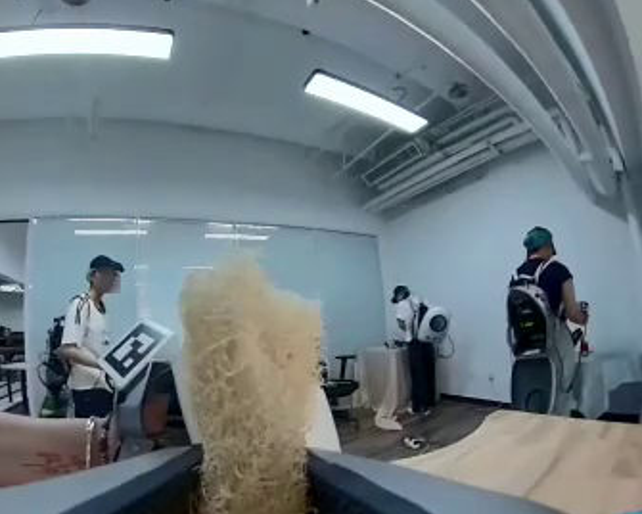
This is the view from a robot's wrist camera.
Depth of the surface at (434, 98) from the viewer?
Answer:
295.6 centimetres from the camera.
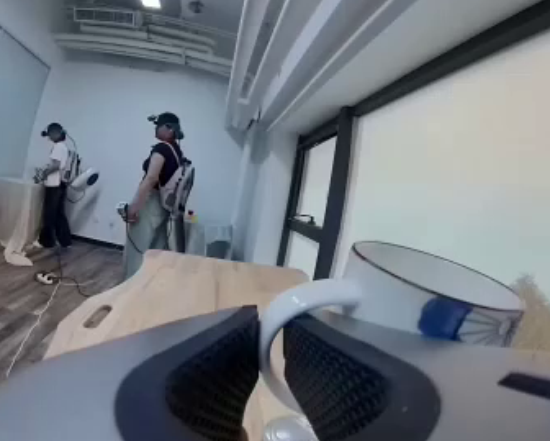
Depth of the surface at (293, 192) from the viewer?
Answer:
250.6 centimetres from the camera.
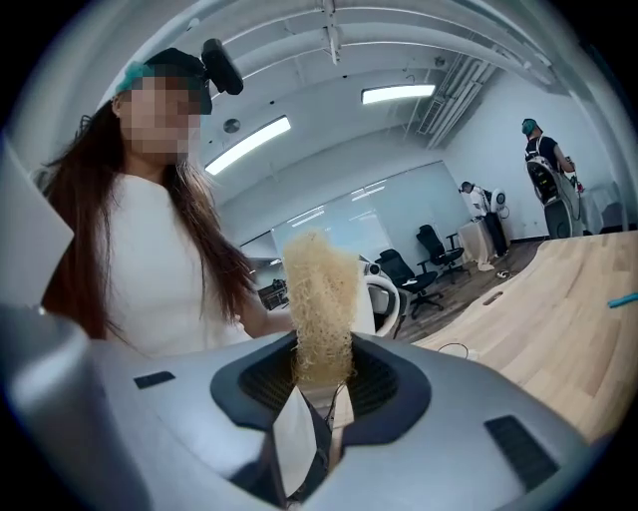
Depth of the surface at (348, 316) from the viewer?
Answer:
9.4 centimetres from the camera.
